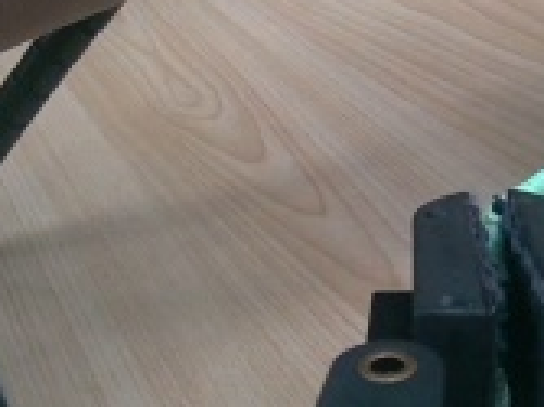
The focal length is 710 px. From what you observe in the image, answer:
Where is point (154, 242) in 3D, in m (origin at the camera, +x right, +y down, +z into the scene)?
(-0.035, 0.012, 0.238)

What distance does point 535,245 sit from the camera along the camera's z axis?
0.08 m

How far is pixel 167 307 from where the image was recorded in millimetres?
214

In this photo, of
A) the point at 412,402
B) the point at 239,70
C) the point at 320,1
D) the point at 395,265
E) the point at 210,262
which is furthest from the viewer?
the point at 320,1

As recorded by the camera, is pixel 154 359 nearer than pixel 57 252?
Yes

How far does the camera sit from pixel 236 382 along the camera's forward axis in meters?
0.19

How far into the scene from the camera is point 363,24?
0.30 metres

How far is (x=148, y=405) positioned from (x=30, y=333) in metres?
0.05

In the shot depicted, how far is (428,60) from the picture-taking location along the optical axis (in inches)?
10.67

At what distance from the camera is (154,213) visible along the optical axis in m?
0.25

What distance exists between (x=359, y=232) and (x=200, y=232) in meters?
0.05

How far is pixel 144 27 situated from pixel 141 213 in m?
0.14

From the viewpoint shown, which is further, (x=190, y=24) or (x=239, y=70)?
(x=190, y=24)

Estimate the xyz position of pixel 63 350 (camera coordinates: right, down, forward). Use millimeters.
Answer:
(-56, 41, 214)

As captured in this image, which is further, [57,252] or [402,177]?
[57,252]

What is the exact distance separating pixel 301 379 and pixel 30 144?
0.17 meters

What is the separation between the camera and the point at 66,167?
0.28 metres

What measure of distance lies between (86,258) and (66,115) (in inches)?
3.63

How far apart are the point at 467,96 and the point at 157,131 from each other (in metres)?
0.12

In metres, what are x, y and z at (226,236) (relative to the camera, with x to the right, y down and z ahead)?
(-0.013, 0.010, 0.229)

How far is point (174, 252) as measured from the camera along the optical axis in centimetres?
23.1

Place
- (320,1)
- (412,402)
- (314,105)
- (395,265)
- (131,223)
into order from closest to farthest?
(412,402)
(395,265)
(131,223)
(314,105)
(320,1)

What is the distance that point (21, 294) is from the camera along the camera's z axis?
237 mm
